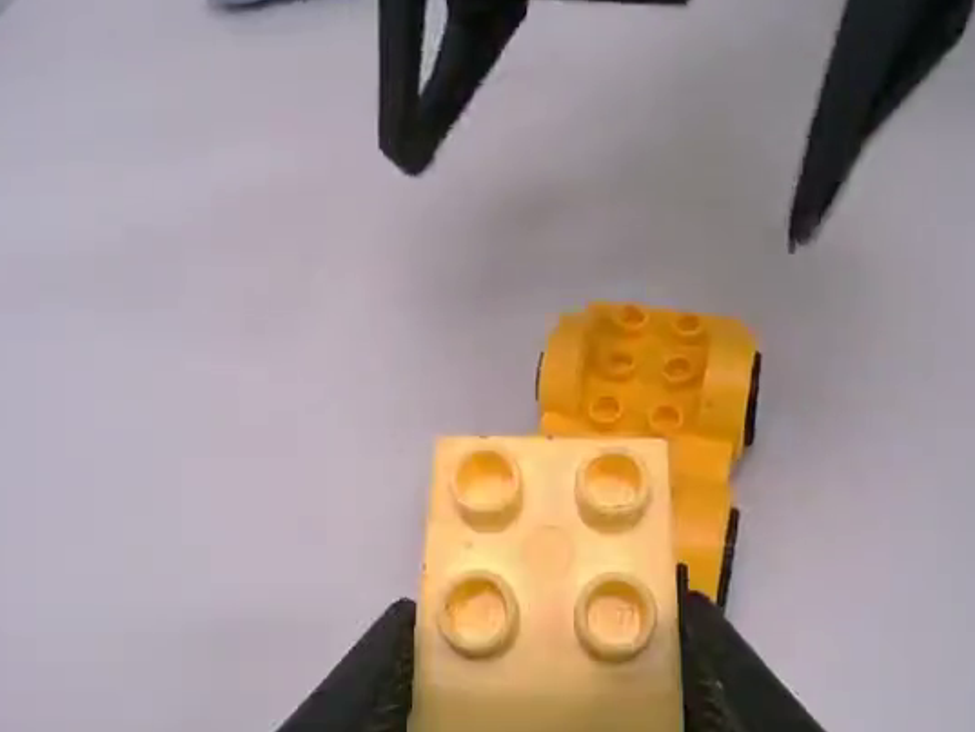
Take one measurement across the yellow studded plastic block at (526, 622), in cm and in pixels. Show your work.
Physical size ≈ 3.1 cm
Edges: (418, 622), (676, 622)
Size in the image = 676 − 418 = 258 px
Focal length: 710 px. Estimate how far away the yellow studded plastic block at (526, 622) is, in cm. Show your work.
Distance from the camera = focal length × physical size / size in the image = 710 × 3.1 / 258 = 8.5 cm
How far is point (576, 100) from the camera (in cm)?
31.8
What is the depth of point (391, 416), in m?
0.23
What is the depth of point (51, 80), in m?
0.42
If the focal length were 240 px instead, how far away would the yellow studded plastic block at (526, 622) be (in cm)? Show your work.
Distance from the camera = focal length × physical size / size in the image = 240 × 3.1 / 258 = 2.9 cm
